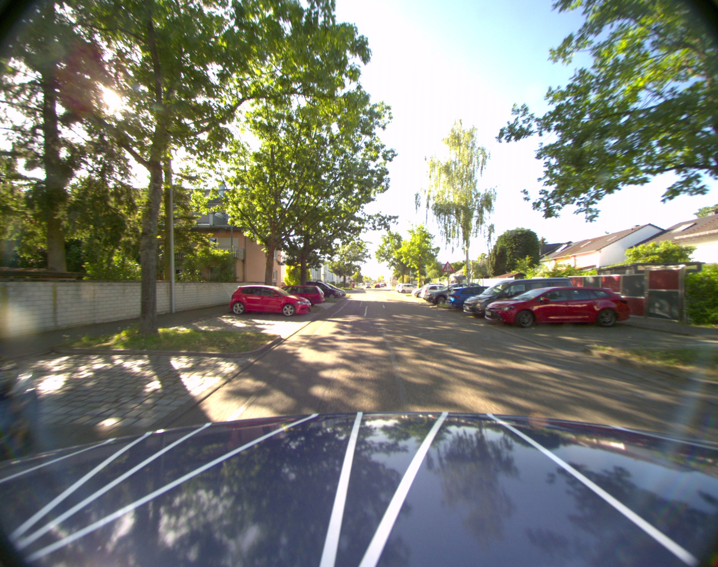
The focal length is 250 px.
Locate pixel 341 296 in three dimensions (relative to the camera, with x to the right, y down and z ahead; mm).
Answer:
(-1951, 1057, 26596)

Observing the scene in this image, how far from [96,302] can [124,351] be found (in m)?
4.12

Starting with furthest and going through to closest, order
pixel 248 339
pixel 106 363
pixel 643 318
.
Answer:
pixel 643 318, pixel 248 339, pixel 106 363

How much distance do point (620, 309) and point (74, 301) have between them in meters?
17.7

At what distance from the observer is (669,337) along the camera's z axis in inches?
301

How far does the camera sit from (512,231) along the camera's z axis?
102ft

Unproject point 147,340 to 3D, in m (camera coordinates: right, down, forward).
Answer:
(-5.50, 1.40, 6.52)

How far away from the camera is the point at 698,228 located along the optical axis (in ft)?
81.9

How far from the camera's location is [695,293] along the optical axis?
8.55 metres

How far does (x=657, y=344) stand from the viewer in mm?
7059

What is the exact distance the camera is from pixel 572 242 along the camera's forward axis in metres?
44.2

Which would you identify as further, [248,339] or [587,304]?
[587,304]

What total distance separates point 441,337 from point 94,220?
1150 centimetres

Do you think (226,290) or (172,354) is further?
(226,290)

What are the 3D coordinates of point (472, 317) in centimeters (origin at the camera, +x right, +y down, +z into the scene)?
(520, 143, 1165)

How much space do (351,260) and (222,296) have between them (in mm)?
49459

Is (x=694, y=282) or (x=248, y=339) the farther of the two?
(x=694, y=282)

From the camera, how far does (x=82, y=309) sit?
307 inches

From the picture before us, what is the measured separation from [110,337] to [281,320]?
223 inches

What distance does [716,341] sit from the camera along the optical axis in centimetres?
702

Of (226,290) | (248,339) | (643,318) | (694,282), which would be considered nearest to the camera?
(248,339)

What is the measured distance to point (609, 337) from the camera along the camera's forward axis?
8.03 meters

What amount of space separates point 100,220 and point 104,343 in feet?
15.9
